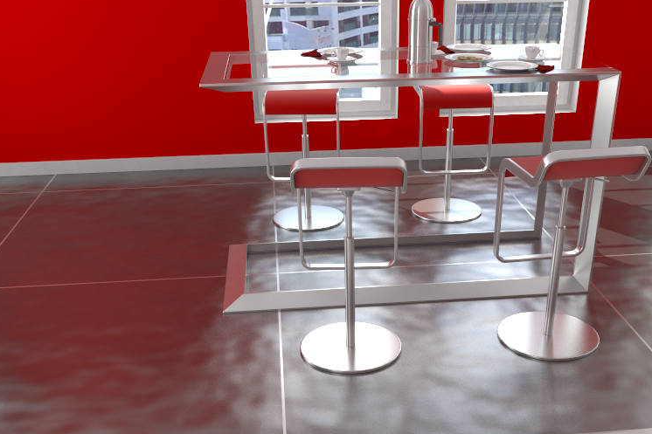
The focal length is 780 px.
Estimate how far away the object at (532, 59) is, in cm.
341.2
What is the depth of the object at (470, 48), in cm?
368.5
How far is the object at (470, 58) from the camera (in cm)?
342.3
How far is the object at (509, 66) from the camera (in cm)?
323.5
